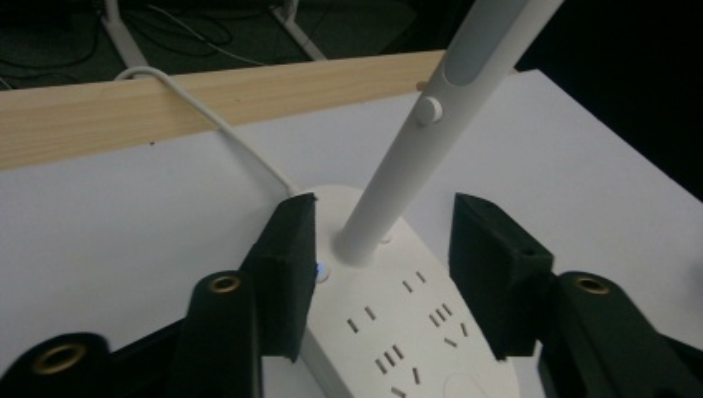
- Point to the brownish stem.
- brownish stem not found
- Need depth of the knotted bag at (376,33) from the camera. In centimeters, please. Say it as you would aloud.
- not visible
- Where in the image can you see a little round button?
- (428,110)
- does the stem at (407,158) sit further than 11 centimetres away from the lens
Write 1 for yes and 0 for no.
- 1
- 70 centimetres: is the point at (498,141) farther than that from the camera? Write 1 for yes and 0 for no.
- 0
